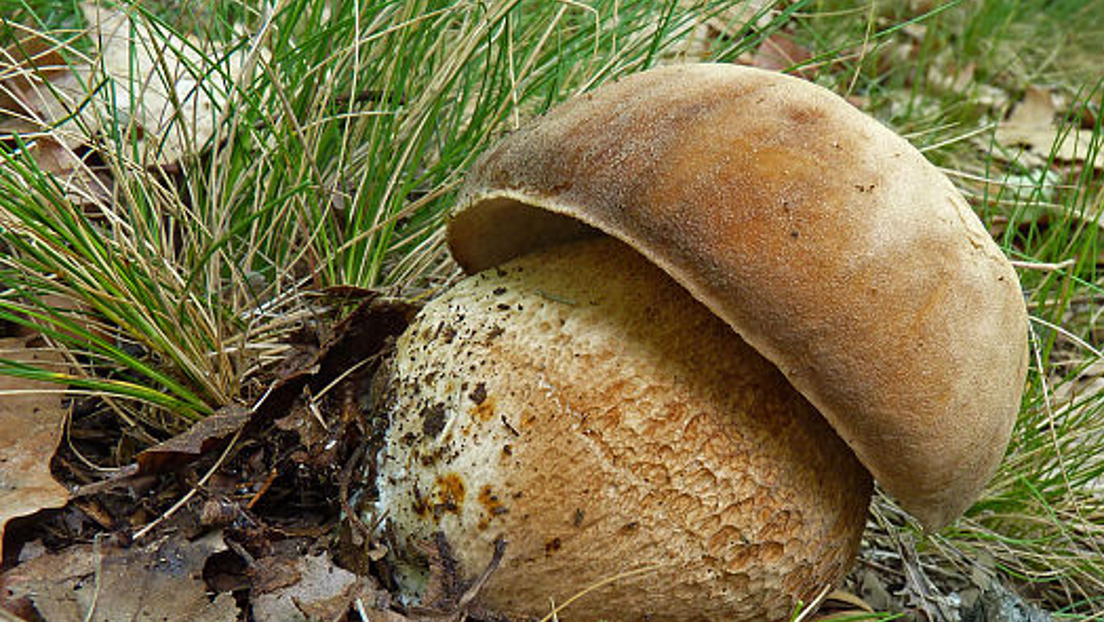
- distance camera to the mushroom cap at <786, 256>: 8.2 inches.
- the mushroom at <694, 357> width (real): 4.2 inches.
